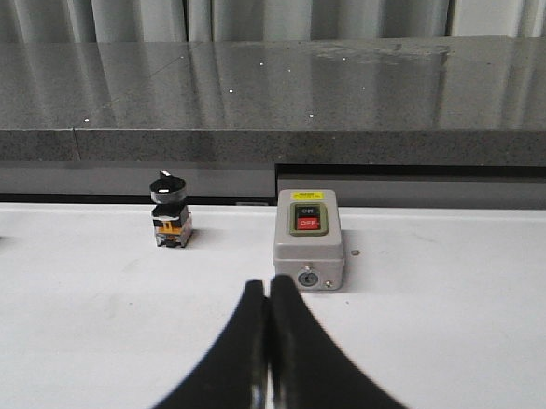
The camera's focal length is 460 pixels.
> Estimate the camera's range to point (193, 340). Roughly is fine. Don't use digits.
thirty-five centimetres
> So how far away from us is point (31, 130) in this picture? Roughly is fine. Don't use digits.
fifty-one centimetres
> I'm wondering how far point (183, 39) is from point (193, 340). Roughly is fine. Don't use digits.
eighty-six centimetres
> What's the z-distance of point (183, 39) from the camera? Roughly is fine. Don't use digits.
one hundred five centimetres
